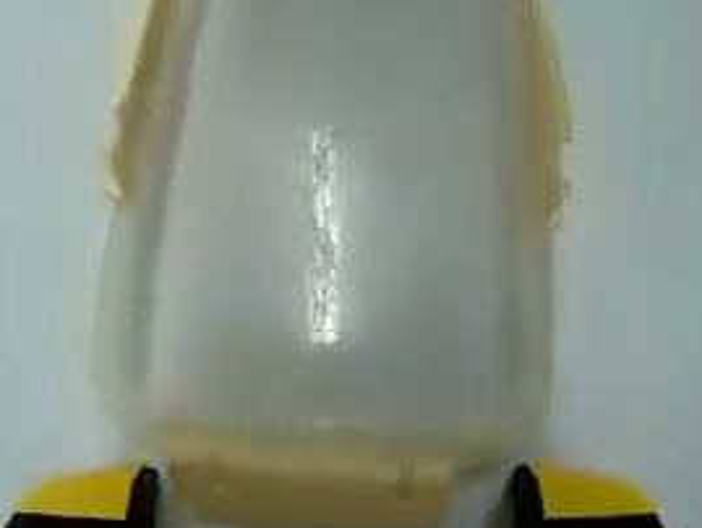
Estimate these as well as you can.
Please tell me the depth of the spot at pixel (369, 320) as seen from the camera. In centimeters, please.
13 cm
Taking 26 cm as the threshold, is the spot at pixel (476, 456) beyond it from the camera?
no
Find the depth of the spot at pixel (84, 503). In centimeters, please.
9 cm
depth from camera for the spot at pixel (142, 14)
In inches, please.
6 in
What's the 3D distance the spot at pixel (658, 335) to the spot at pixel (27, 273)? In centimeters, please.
17 cm
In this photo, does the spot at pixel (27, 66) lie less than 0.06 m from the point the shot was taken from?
no
